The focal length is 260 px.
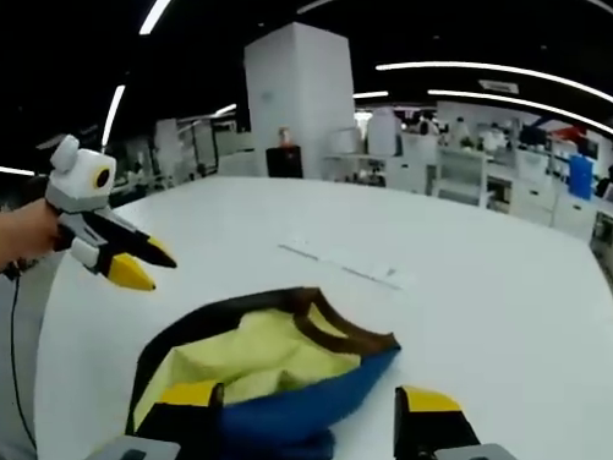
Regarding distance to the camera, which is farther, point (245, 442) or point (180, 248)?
point (180, 248)

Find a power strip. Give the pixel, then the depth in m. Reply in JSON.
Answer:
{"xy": [344, 268], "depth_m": 0.442}

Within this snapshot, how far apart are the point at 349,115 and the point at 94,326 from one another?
137.52 inches

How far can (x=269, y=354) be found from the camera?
24.8cm

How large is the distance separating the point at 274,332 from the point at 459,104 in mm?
6795

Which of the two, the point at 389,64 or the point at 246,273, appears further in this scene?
the point at 389,64

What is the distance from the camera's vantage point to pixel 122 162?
170.66 inches

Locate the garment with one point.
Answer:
[258,366]

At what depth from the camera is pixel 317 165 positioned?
2.970 metres

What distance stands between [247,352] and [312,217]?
0.514 metres

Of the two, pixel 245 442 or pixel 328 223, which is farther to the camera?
pixel 328 223

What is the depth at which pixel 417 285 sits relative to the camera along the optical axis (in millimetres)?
372

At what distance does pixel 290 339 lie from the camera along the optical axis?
0.279 m

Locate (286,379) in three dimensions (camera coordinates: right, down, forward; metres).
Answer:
(-0.015, 0.119, 0.183)

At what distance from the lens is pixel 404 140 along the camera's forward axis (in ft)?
7.298

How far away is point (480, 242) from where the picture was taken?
0.495 meters

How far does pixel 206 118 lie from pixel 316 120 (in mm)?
3629

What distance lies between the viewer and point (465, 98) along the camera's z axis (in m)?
4.800

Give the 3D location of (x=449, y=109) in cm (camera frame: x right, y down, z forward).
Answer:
(342.5, -305.0, 513.7)
